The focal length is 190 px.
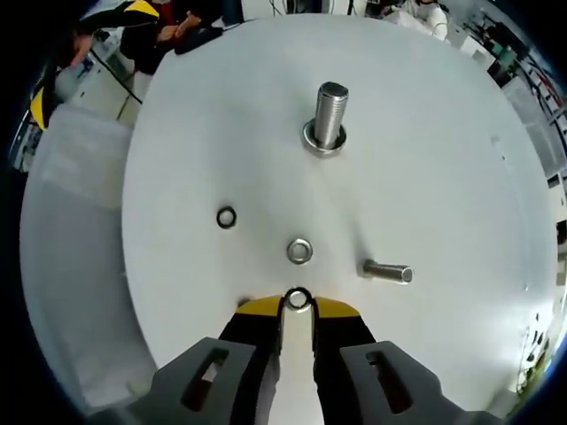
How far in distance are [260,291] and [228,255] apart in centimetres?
3.8

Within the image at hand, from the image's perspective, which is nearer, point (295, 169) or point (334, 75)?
point (295, 169)

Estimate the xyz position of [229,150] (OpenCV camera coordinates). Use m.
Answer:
(-0.057, -0.061, 0.160)

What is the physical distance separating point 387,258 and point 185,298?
174mm

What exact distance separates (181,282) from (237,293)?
55mm

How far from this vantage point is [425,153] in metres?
0.15

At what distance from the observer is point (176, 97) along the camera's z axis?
0.19 metres

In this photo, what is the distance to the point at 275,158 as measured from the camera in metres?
0.16

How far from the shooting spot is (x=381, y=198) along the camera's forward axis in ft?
0.47

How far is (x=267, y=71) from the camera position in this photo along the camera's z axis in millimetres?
184

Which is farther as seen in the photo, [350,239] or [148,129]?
[148,129]

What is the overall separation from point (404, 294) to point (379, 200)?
0.08 metres

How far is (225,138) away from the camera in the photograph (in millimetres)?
164

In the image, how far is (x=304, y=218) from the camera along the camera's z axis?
14.4cm

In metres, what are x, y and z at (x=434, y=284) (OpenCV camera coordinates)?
(0.132, 0.062, 0.127)

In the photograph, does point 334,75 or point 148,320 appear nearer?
point 148,320

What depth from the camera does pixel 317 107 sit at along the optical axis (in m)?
0.11

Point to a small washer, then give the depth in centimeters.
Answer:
(298, 297), 12.7 centimeters
